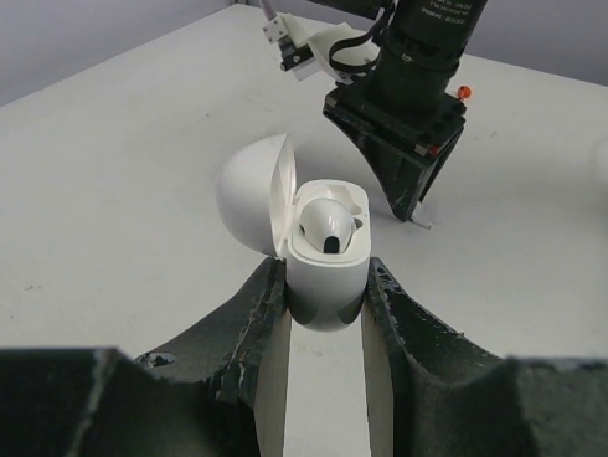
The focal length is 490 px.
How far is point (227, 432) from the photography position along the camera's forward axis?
2.47 inches

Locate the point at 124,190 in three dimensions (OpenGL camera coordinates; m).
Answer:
(-0.172, 0.037, -0.473)

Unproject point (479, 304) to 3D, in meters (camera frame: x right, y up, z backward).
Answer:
(0.132, -0.057, -0.362)

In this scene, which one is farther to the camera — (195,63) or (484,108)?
(195,63)

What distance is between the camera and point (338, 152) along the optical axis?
1.690ft

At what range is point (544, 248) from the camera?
40.2 centimetres

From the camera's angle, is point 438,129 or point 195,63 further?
point 195,63

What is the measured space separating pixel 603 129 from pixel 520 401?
24.41 inches

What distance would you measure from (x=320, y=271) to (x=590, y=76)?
72.5 centimetres

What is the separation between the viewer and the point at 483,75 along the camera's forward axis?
64.7 cm

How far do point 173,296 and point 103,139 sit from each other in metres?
0.254

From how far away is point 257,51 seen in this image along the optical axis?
0.716 meters

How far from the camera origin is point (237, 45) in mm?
729

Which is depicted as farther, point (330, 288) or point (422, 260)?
point (422, 260)

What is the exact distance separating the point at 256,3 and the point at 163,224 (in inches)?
24.60

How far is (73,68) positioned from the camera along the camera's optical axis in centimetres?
69.2

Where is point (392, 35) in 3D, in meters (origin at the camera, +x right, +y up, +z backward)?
(0.061, 0.133, -0.328)

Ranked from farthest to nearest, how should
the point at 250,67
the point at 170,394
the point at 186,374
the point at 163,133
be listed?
the point at 250,67 → the point at 163,133 → the point at 186,374 → the point at 170,394

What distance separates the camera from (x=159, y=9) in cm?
77.4

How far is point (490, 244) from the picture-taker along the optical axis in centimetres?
40.9

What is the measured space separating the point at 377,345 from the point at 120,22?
2.526 feet

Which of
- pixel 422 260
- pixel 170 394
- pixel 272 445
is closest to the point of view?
pixel 170 394

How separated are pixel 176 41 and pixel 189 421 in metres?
0.779
